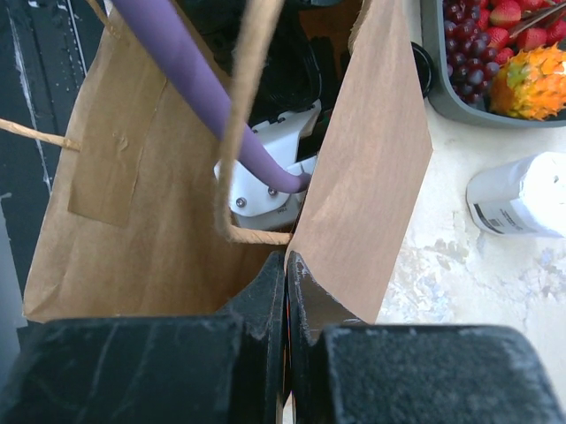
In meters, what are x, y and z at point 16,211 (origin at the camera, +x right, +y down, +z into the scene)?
(-0.302, -0.006, 0.379)

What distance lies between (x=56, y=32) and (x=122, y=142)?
1.012 feet

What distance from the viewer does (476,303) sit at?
51.2 cm

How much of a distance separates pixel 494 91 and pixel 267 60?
444 mm

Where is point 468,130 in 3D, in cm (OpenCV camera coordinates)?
(27.7, -13.5, 53.6)

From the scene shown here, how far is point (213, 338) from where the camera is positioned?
33 millimetres

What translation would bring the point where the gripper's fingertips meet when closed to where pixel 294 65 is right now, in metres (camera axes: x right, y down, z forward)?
(0.004, -0.110, 0.060)

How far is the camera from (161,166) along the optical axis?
0.781ft

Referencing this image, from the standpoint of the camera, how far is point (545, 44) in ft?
1.696

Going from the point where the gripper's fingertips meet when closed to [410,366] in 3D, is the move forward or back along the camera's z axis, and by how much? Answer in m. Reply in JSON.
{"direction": "back", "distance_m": 0.119}

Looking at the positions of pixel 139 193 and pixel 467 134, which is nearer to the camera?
pixel 139 193

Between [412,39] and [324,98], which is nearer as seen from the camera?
[324,98]

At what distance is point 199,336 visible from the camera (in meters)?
0.033

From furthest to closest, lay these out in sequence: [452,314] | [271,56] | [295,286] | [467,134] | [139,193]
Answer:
[467,134], [452,314], [139,193], [271,56], [295,286]

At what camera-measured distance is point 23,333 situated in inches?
14.59

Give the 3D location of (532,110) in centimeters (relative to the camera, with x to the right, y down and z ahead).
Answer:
(33.6, -14.8, 47.6)

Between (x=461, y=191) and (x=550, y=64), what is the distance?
0.195 m

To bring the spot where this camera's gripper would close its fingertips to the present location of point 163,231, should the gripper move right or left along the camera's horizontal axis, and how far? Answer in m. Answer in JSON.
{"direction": "left", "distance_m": 0.085}

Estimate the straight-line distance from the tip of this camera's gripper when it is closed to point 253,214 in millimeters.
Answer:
48

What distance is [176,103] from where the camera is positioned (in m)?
0.241

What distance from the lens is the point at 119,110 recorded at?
218 mm

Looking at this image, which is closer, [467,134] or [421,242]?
[421,242]

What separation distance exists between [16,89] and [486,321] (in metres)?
0.686

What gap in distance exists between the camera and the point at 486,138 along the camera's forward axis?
543mm

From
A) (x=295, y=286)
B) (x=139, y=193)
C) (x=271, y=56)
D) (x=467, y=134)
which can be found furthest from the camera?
(x=467, y=134)

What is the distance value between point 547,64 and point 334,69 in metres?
0.407

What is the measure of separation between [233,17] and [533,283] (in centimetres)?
58.5
